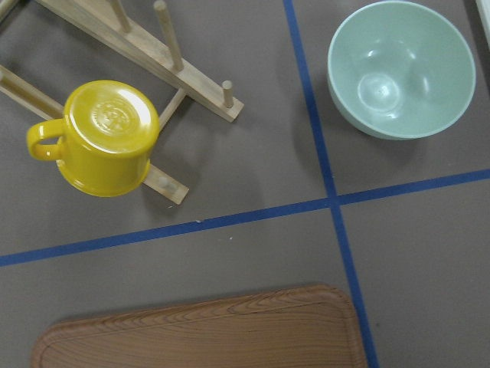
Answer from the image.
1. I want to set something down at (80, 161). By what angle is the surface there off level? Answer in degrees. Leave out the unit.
62
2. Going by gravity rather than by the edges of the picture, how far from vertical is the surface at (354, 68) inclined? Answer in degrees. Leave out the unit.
54
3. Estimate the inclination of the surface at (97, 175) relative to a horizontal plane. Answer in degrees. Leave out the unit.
69
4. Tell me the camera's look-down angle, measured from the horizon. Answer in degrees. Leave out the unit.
81
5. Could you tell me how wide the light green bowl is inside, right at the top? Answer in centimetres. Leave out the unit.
12.4
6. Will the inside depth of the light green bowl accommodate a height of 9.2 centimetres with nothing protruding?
no
